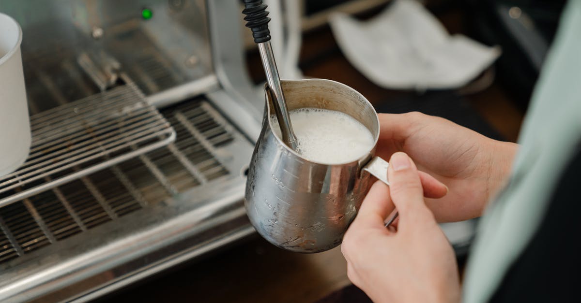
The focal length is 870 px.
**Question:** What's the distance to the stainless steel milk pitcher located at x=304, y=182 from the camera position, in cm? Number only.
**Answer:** 57.0

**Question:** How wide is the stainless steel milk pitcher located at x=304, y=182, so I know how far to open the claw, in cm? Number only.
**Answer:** 9.4

